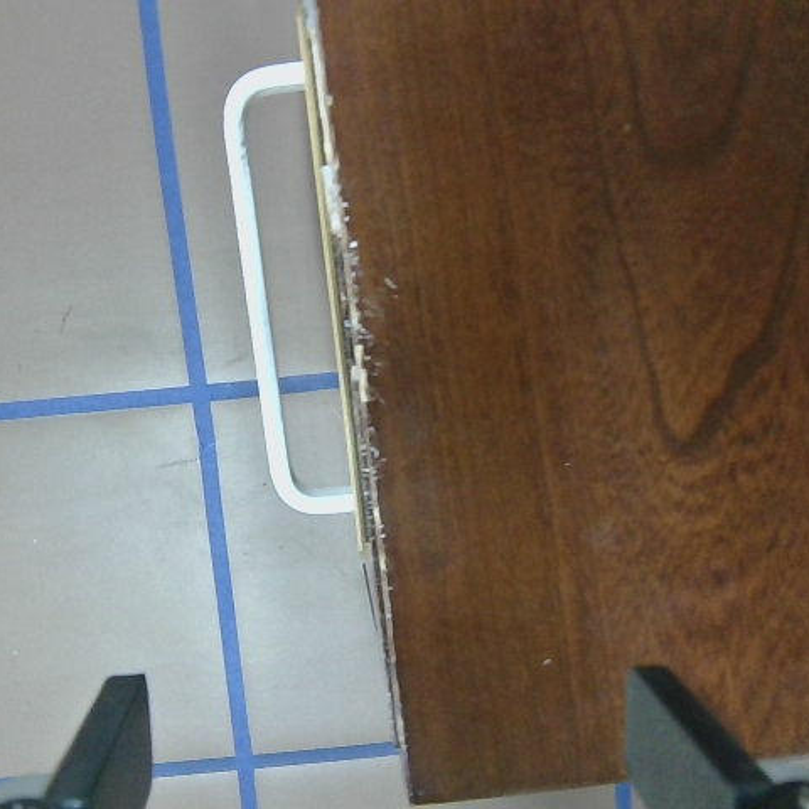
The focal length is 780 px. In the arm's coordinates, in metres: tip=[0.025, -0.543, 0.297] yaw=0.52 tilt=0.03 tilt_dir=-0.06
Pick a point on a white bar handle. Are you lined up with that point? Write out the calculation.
White bar handle: pixel (273, 80)
Where the gripper would land: (346, 506)
Gap right in the picture ~ -0.024 m
Gap up in the picture ~ 0.161 m
Picture right, in the arm's axes = (cos(yaw), sin(yaw)) = (cos(0.52), sin(0.52)) = (0.868, 0.497)
Picture up, in the arm's axes = (-sin(yaw), cos(yaw)) = (-0.497, 0.868)
Move = gap right * picture right + gap up * picture up = -0.024 * (0.868, 0.497) + 0.161 * (-0.497, 0.868) = (-0.101, 0.128) m
Target = tip + move = (0.025, -0.543) + (-0.101, 0.128) = (-0.076, -0.415) m
Length of the move = sqrt((-0.101)**2 + 0.128**2) = 0.163 m
Lined up (within 0.02 m)? 0.163 >= 0.02, so no
